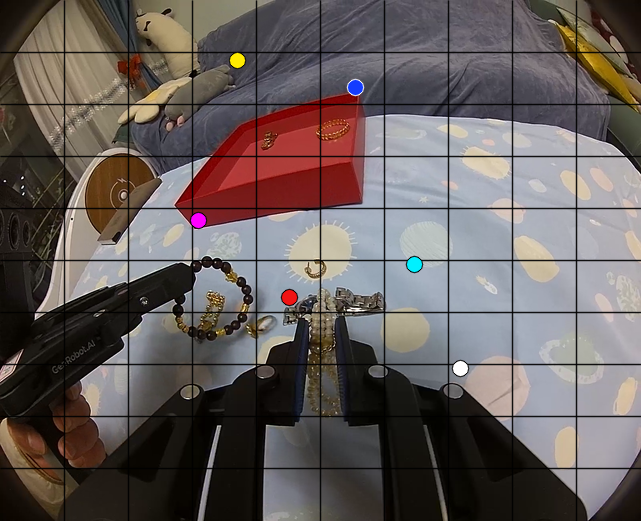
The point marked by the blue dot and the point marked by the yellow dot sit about 97.5 cm from each other.
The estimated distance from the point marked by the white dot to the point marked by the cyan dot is 8.9 cm.
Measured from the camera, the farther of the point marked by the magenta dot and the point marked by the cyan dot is the point marked by the magenta dot.
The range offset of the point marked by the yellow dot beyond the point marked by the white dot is 92.6 cm.
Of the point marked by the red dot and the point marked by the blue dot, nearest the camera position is the point marked by the red dot.
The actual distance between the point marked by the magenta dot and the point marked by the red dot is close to 19.0 cm.
